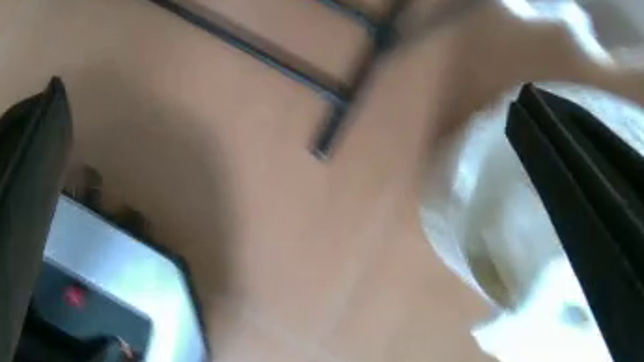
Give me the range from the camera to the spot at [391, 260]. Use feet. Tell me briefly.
About 4.1 feet.
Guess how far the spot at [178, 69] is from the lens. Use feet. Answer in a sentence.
I'd estimate 3.9 feet.
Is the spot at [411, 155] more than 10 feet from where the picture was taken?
No
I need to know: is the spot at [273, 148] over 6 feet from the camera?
No
